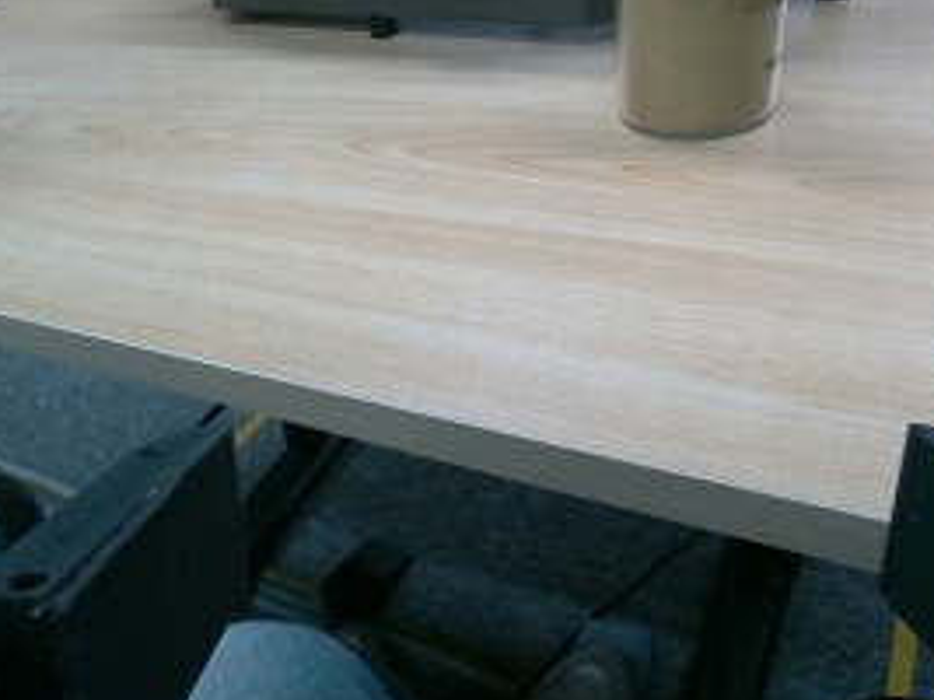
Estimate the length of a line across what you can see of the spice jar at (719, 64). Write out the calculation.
True size ≈ 5.5 cm
Edges: (620, 64), (778, 64)
Size in the image = 778 - 620 = 158 px
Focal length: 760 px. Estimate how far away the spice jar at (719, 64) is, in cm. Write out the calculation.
Depth = focal length * true size / size in the image = 760 * 5.5 / 158 = 26.5 cm
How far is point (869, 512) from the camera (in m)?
0.15
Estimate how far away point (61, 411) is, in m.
1.14
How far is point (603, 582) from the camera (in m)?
0.81
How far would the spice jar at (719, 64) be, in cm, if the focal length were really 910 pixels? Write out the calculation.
Depth = focal length * true size / size in the image = 910 * 5.5 / 158 = 31.7 cm
